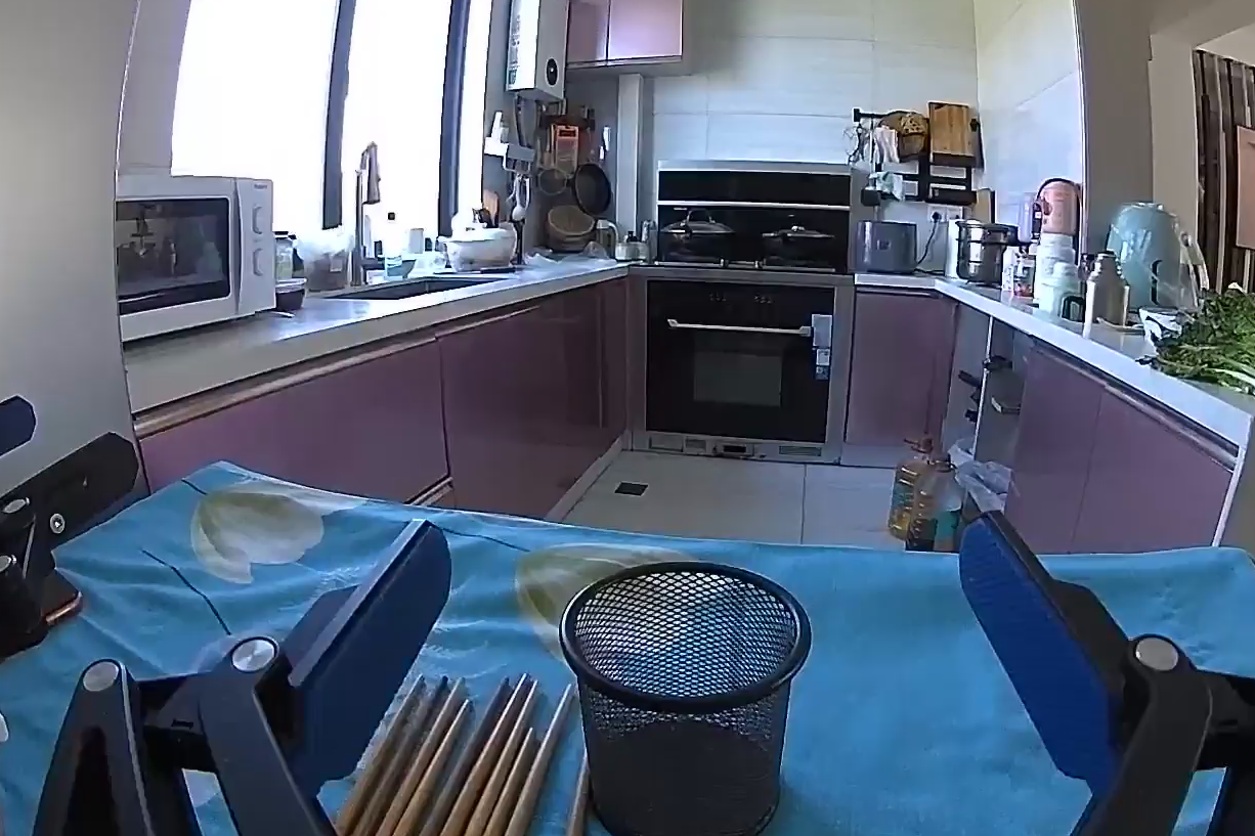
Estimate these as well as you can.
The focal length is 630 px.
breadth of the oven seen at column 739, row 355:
2.8ft.
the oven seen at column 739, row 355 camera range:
8.3ft.
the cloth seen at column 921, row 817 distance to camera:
0.7ft.
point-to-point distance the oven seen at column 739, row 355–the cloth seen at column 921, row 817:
7.7ft.
